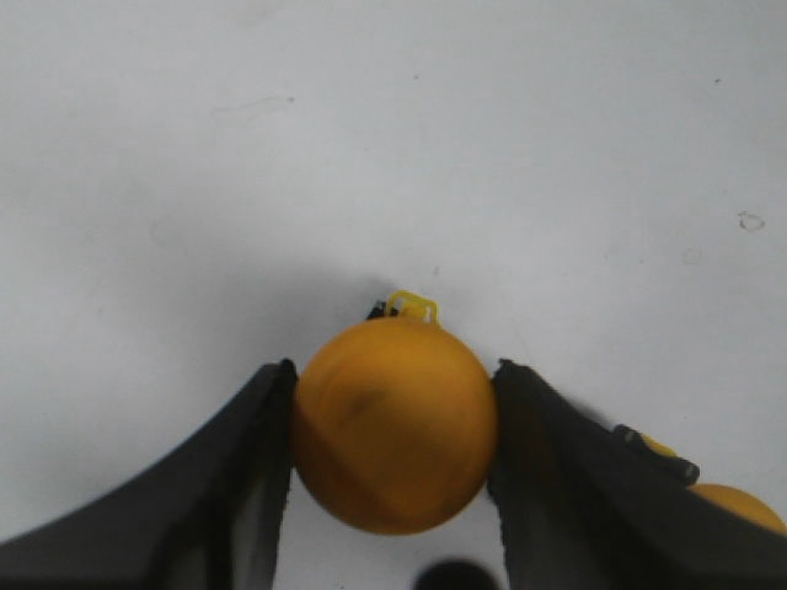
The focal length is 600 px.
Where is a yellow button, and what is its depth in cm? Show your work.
Location: (395, 425)
Endpoints: (329, 341), (460, 512)
Size in the image = √((460 - 329)² + (512 - 341)²) = 215 px
Physical size ≈ 4.0 cm
Distance from the camera = focal length · physical size / size in the image = 600 · 4.0 / 215 = 11.2 cm
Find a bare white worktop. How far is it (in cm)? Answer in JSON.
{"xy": [395, 149], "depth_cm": 18.8}
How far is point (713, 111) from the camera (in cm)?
20.2
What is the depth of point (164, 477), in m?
0.078
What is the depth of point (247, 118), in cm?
18.4
